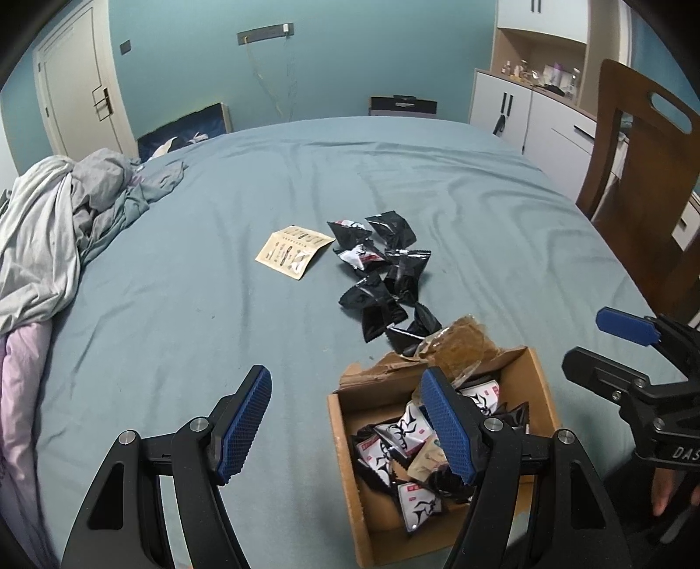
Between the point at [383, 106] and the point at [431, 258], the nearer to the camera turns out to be the point at [431, 258].
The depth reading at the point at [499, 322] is 11.4 inches.
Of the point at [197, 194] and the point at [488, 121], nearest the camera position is the point at [197, 194].
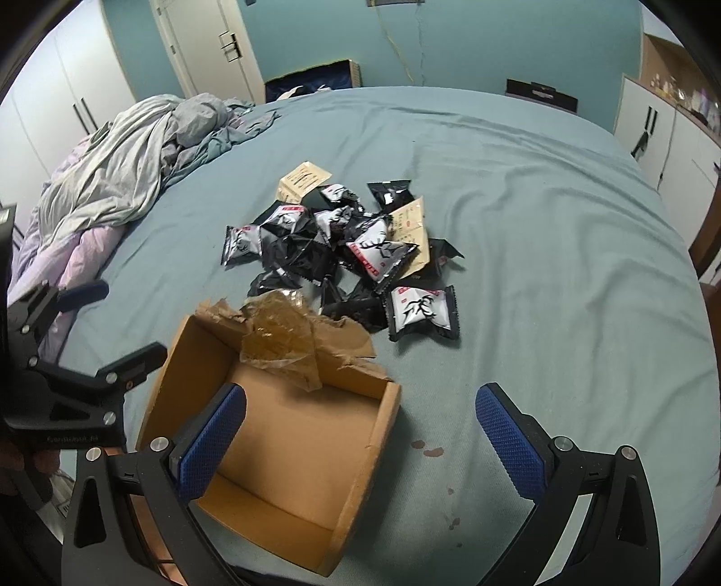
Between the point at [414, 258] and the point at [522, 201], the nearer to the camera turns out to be the point at [414, 258].
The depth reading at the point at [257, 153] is 20.7 inches.
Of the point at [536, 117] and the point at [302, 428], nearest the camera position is the point at [302, 428].
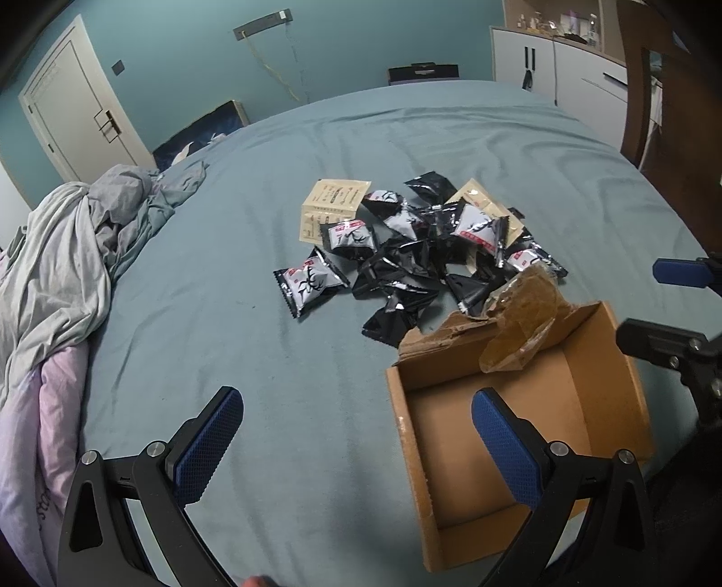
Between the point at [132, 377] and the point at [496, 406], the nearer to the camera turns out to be the point at [496, 406].
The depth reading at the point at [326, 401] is 9.0 inches.
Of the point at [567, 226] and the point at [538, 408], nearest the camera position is the point at [538, 408].
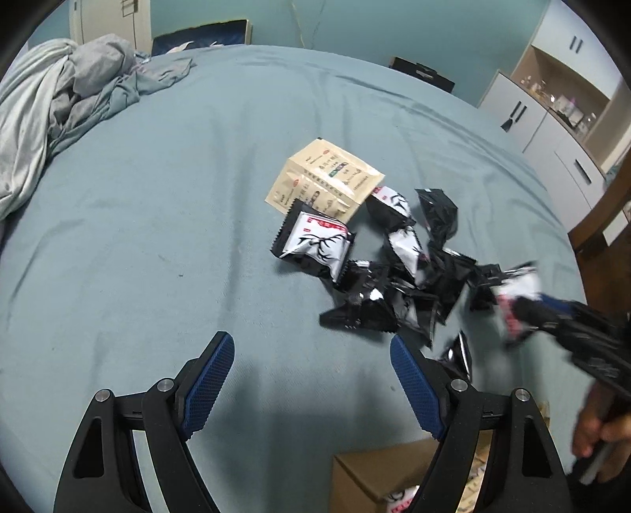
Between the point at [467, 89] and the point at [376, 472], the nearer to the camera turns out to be the point at [376, 472].
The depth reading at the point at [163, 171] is 8.7 inches.
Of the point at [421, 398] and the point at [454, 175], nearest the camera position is the point at [421, 398].
